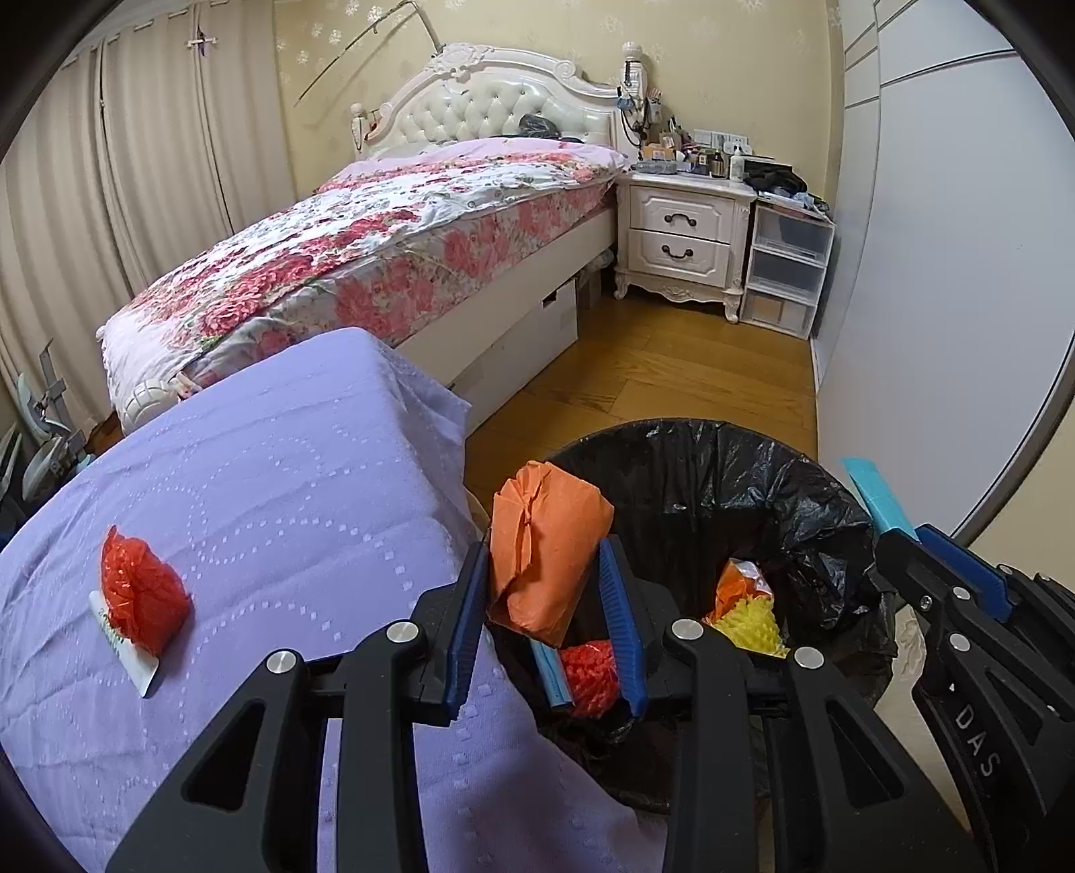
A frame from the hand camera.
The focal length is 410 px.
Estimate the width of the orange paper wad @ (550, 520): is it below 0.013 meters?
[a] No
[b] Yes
[a]
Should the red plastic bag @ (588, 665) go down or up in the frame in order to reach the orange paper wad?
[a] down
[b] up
[b]
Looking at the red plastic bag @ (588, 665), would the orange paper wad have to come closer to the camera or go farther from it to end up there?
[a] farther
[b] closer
[a]
